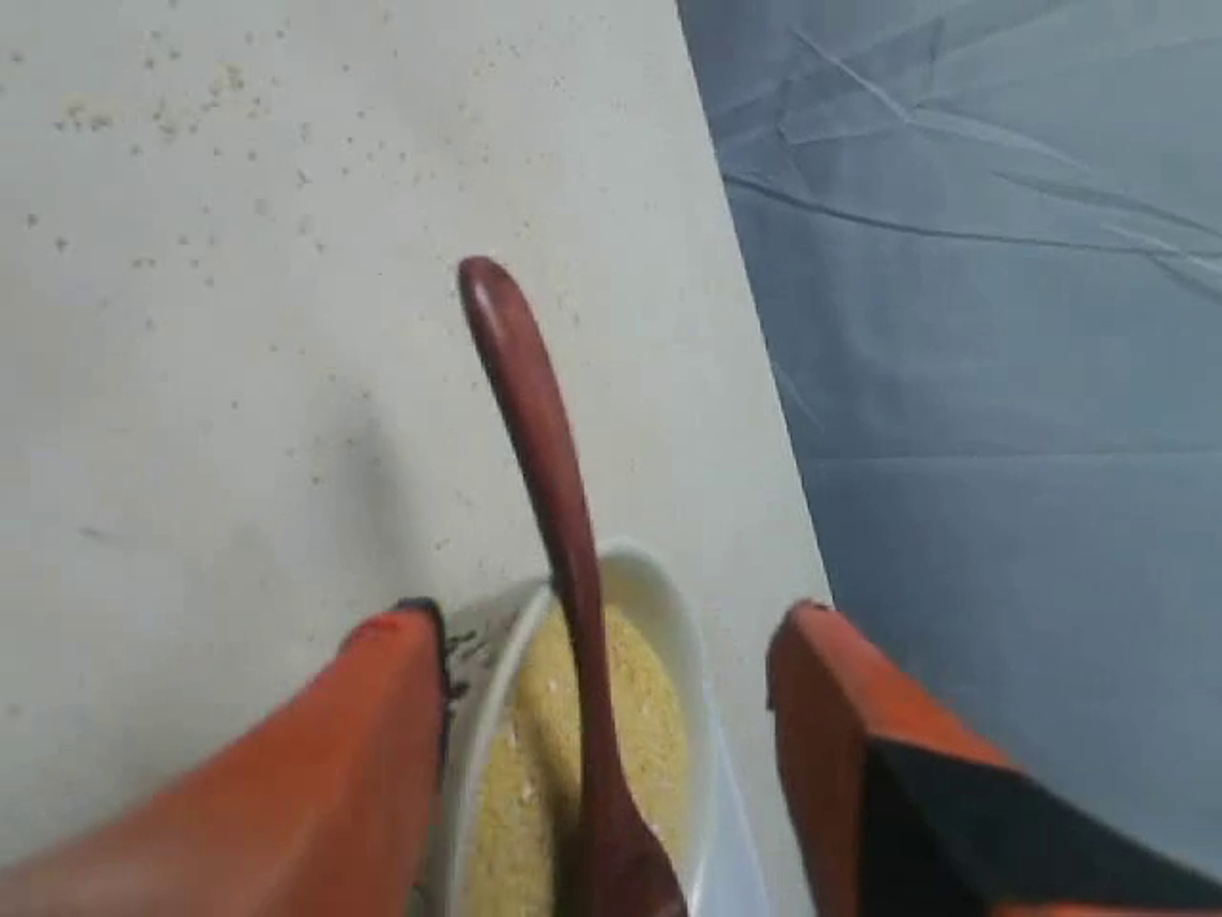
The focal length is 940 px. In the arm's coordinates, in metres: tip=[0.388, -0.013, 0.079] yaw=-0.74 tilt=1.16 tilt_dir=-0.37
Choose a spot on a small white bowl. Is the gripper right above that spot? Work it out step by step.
Small white bowl: at (638, 587)
Where the gripper would land: (105, 598)
Gap right in the image ≈ 0.111 m
Gap up in the image ≈ -0.014 m
Image right, in the arm's axes = (cos(yaw), sin(yaw)) = (cos(-0.74), sin(-0.74)) = (0.738, -0.674)
Image up, in the arm's axes = (-sin(yaw), cos(yaw)) = (0.674, 0.738)
Move = gap right · image right + gap up · image up = 0.111 · (0.738, -0.674) + (-0.014) · (0.674, 0.738) = (0.072, -0.085) m
Target = tip + move = (0.388, -0.013) + (0.072, -0.085) = (0.460, -0.098) m
Distance to move = √(0.072² + (-0.085)²) = 0.111 m
Lined up (within 0.02 m)? 0.111 ≥ 0.02, so no
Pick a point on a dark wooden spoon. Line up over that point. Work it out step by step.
Dark wooden spoon: at (625, 877)
Where the gripper would land: (105, 598)
Gap right in the image ≈ 0.072 m
Gap up in the image ≈ -0.067 m
Image right, in the arm's axes = (cos(yaw), sin(yaw)) = (cos(-0.74), sin(-0.74)) = (0.738, -0.674)
Image up, in the arm's axes = (-sin(yaw), cos(yaw)) = (0.674, 0.738)
Move = gap right · image right + gap up · image up = 0.072 · (0.738, -0.674) + (-0.067) · (0.674, 0.738) = (0.008, -0.098) m
Target = tip + move = (0.388, -0.013) + (0.008, -0.098) = (0.396, -0.111) m
Distance to move = √(0.008² + (-0.098)²) = 0.098 m
Already lined up (within 0.02 m)? 0.098 ≥ 0.02, so no
